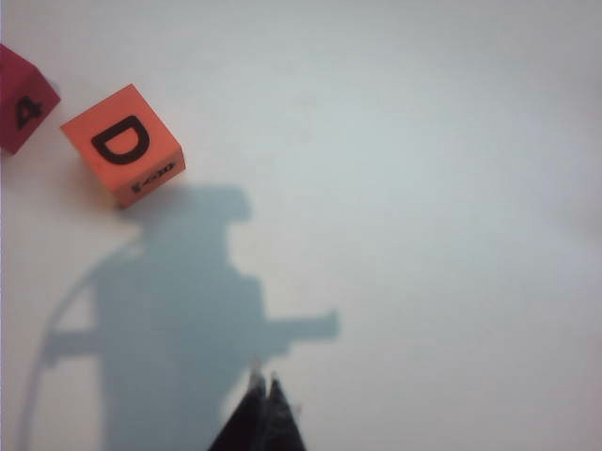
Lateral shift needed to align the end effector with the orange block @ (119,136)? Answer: left 11.2 cm
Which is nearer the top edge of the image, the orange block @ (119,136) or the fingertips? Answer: the orange block @ (119,136)
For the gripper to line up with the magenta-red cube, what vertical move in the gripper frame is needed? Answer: up 0.7 cm
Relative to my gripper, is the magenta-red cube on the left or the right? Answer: left
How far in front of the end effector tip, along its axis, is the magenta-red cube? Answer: ~21.1 cm
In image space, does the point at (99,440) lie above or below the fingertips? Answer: below
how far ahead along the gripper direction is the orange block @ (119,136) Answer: ~19.3 cm
